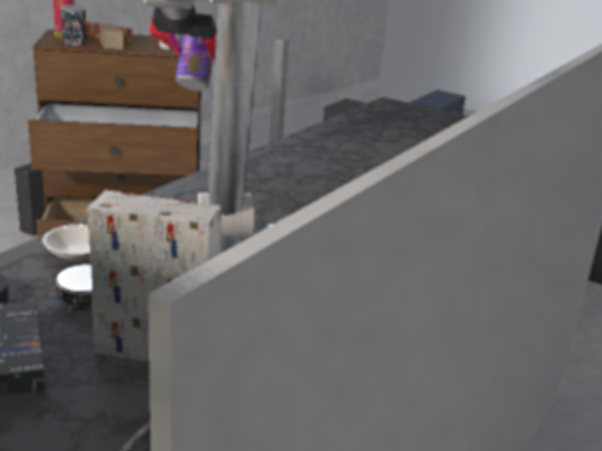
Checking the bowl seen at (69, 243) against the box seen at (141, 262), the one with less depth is the box.
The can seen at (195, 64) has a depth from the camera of 167.4 centimeters.
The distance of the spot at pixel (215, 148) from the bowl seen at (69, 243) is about 38.3 centimeters.
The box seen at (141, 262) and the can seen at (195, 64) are 72.2 centimeters apart.
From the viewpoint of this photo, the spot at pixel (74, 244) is 140.9 centimeters away.
